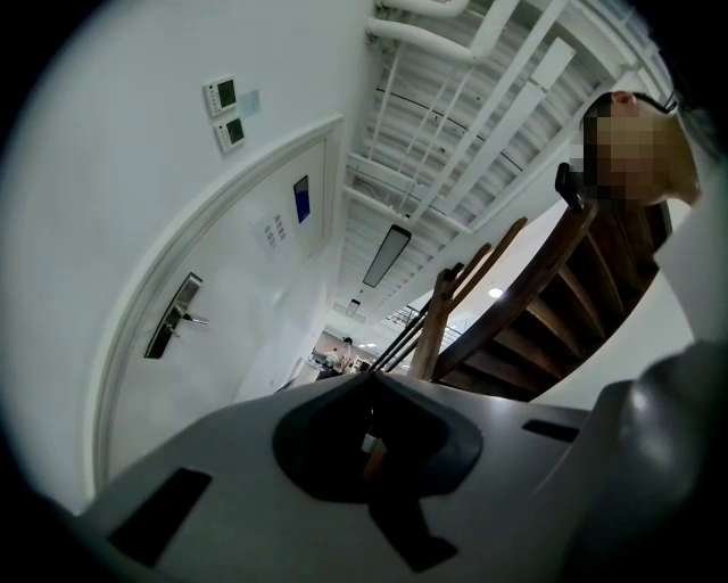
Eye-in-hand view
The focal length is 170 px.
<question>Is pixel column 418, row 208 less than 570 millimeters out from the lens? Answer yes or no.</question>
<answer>No</answer>
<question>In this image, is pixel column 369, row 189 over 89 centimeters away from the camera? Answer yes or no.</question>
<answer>Yes</answer>
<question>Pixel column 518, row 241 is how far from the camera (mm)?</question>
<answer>945 millimeters</answer>
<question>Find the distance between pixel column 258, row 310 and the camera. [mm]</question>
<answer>1000 millimeters</answer>
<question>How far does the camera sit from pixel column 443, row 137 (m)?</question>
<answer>0.873 meters</answer>
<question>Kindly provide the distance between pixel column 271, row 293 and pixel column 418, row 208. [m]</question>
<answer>1.217 meters</answer>
